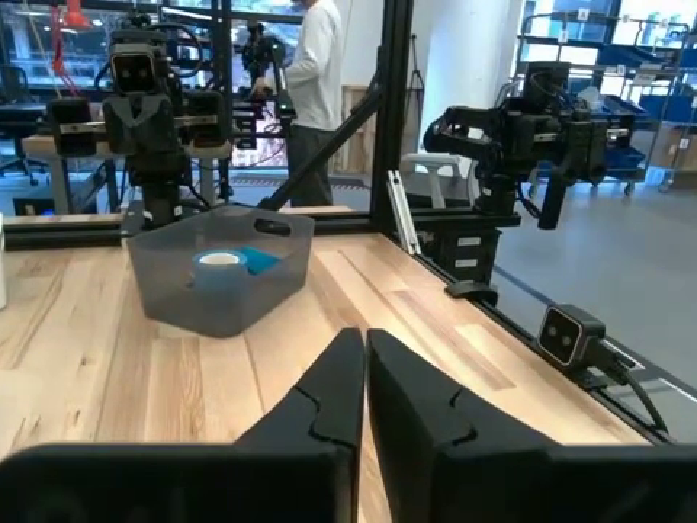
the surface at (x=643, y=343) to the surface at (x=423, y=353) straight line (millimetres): 2249
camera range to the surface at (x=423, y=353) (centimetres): 46.0
